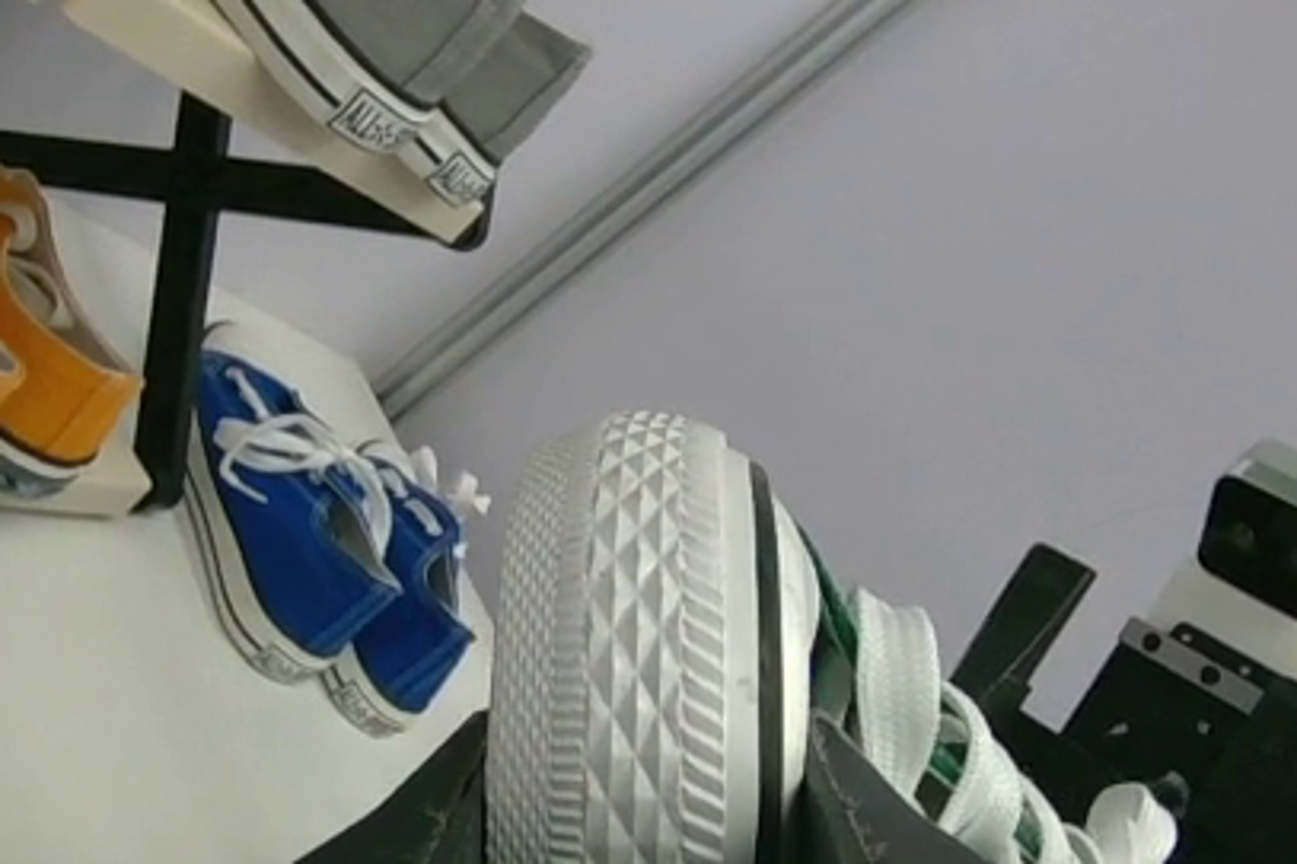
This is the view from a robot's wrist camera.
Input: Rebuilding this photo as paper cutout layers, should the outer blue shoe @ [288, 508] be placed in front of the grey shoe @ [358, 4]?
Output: No.
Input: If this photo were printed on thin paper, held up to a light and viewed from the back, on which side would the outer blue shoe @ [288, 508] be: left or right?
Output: Right.
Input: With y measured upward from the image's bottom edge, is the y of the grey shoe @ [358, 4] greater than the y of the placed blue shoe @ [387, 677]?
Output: Yes.
